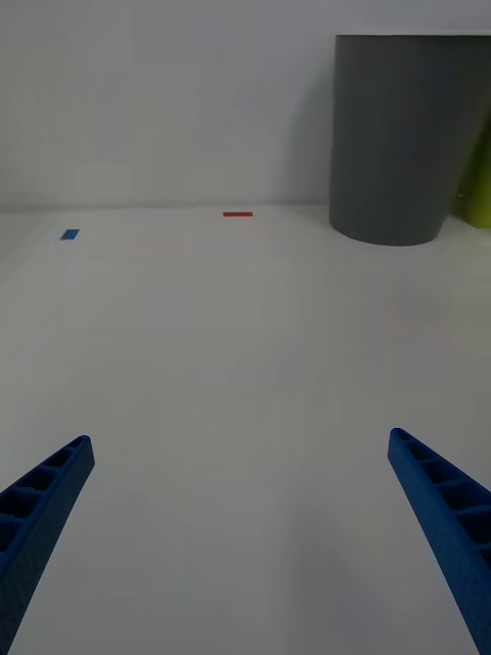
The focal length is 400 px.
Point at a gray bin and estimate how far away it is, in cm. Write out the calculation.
Location: (404, 139)
Edges: (406, 244), (414, 34)
Apparent size = √((414 − 406)² + (244 − 34)²) = 210 px
Real size ≈ 22.8 cm
Distance = focal length × real size / apparent size = 400 × 22.8 / 210 = 43.4 cm
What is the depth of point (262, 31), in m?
0.519
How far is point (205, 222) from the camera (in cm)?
59.2
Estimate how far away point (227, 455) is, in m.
0.260
